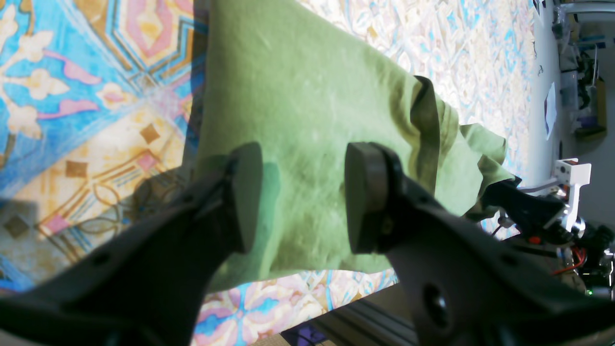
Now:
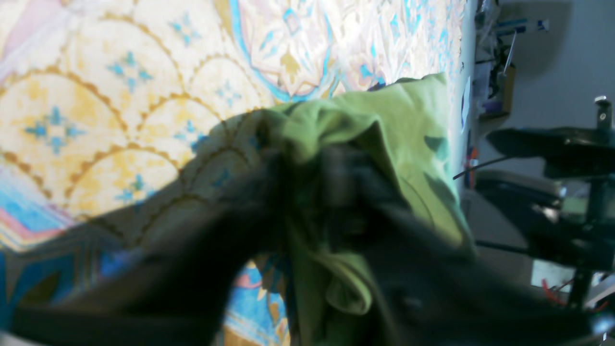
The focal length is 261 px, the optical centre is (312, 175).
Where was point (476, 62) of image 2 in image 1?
[562, 71]
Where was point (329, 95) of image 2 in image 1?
[396, 57]
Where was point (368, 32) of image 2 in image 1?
[427, 22]
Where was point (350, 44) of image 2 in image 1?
[412, 28]
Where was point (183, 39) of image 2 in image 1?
[324, 11]
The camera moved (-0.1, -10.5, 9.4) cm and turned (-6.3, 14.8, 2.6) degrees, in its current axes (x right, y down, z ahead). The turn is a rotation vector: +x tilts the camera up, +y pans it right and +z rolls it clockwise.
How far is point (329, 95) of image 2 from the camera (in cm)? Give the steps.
Match in image 1: (396, 57)
Lens distortion: small
Corrected for the turn = (396, 57) rotated by (6.3, -14.8, -2.6) degrees = (322, 25)
Disparity in y = 25 - 95 = -70 px
Pixels from centre = 25 - 175 = -150 px
Depth = (focal length * move down - pixels from centre * move ahead) / disparity = (261 * (-10.5) - (-150) * 9.4) / (-70) = (-2740.5 - (-1410)) / (-70) = -1330.5 / (-70) = 19.0 cm
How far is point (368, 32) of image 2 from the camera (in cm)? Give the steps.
Match in image 1: (427, 22)
Lens distortion: small
Corrected for the turn = (427, 22) rotated by (6.3, -14.8, -2.6) degrees = (351, -10)
Disparity in y = -10 - 32 = -42 px
Pixels from centre = -10 - 175 = -185 px
Depth = (focal length * move down - pixels from centre * move ahead) / disparity = (261 * (-10.5) - (-185) * 9.4) / (-42) = (-2740.5 - (-1739)) / (-42) = -1001.5 / (-42) = 23.8 cm
